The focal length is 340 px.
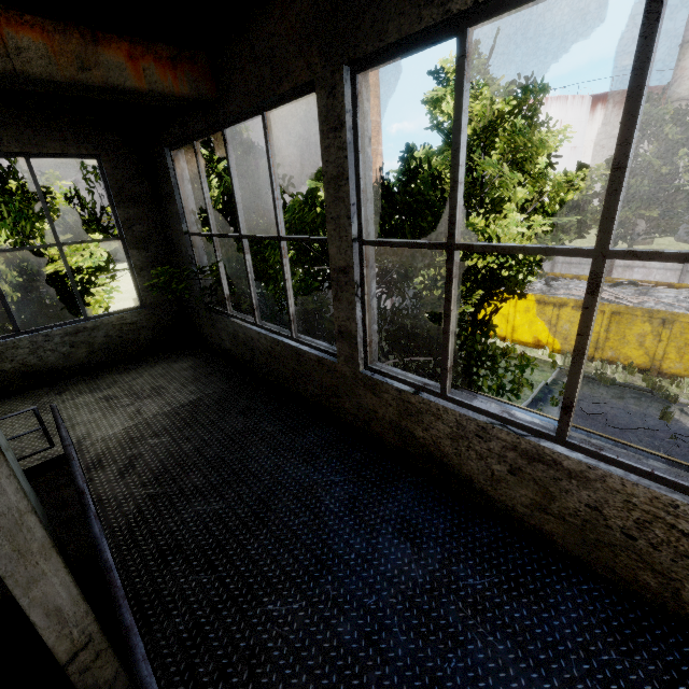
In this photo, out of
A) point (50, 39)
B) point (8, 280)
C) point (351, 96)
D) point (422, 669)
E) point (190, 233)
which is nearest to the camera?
point (422, 669)

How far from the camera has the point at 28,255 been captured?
323 inches

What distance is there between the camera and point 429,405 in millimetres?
3098

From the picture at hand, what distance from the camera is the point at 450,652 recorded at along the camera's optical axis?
212cm

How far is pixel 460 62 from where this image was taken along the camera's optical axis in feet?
6.97

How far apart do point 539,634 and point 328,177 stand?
3.73 meters

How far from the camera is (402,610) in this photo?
7.70ft

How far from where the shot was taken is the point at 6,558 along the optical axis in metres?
3.62

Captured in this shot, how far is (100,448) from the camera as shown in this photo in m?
4.21

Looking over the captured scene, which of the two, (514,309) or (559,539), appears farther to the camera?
(514,309)

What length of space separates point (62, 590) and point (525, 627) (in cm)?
499

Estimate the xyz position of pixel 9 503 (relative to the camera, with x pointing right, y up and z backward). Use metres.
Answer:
(-3.43, -1.62, -3.53)

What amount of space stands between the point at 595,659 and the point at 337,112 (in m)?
4.15

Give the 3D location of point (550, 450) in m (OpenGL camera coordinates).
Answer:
(1.44, -0.74, -2.41)

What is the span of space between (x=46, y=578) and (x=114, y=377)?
10.0 ft

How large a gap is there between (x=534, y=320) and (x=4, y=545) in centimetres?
1761

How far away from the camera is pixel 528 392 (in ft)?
42.3

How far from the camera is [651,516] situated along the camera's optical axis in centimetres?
208

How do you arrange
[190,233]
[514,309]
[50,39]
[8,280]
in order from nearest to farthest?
1. [50,39]
2. [190,233]
3. [8,280]
4. [514,309]

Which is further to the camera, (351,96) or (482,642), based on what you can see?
(351,96)

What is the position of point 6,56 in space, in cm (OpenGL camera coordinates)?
(-276, 236, -282)

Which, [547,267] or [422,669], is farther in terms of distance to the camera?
[547,267]

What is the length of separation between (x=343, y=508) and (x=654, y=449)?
11.0 metres
